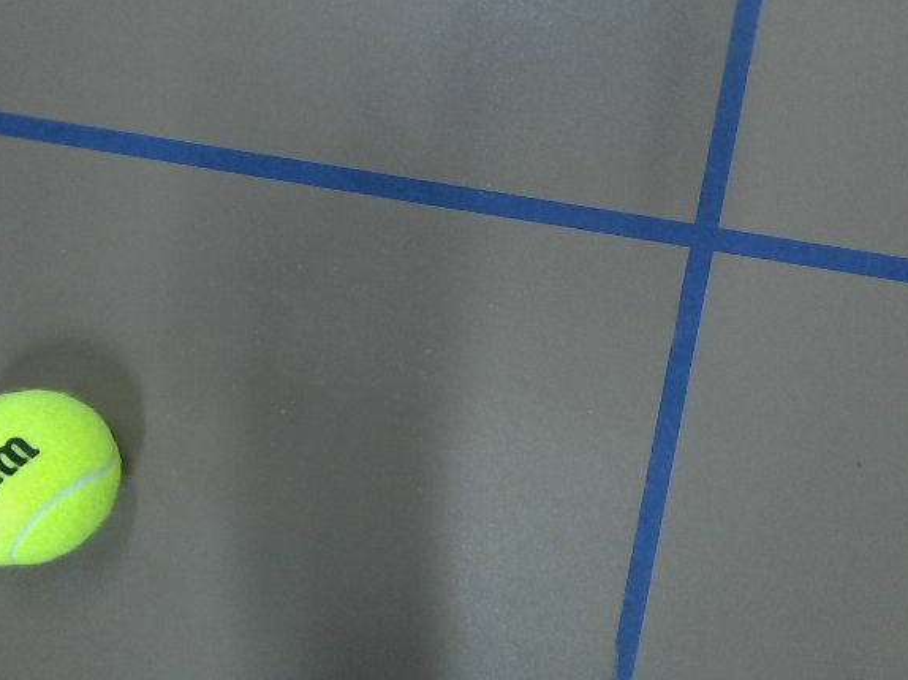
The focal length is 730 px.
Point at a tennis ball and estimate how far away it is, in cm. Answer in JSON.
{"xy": [30, 459], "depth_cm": 26.9}
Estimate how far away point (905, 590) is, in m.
0.31
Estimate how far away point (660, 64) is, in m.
0.31
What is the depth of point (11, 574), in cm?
33.4
